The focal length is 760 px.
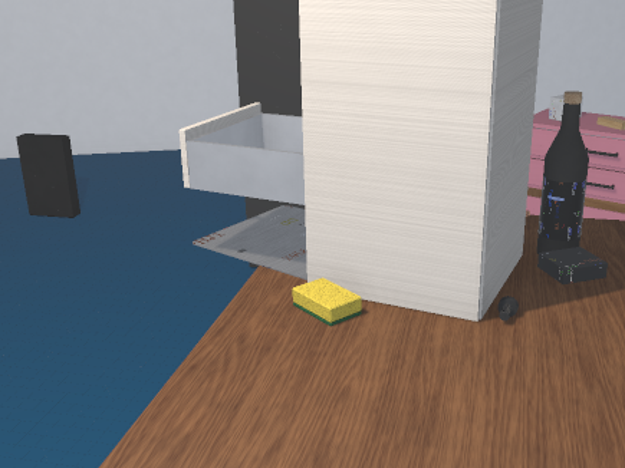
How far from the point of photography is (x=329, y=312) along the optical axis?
115.1cm

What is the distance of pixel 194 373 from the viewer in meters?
1.044

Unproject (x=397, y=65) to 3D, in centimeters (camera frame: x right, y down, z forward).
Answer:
(12.1, -24.0, 107.9)

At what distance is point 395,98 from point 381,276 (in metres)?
0.287

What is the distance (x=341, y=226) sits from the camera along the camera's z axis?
3.976 feet

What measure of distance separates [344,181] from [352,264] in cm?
13.9

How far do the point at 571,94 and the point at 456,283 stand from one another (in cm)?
40.8

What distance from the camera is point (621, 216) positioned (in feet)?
8.457

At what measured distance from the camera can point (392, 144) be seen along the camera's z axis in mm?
1123

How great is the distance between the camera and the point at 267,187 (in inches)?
50.50

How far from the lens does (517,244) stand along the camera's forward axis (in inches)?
52.82

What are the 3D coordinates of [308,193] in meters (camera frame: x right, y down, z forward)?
(-0.006, -0.066, 1.220)

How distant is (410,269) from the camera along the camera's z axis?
1180 millimetres

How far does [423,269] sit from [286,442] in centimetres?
39.1

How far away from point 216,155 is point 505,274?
532 mm

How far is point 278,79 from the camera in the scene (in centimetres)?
279.0

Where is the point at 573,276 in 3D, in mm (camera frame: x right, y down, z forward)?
(445, 72, 1274)
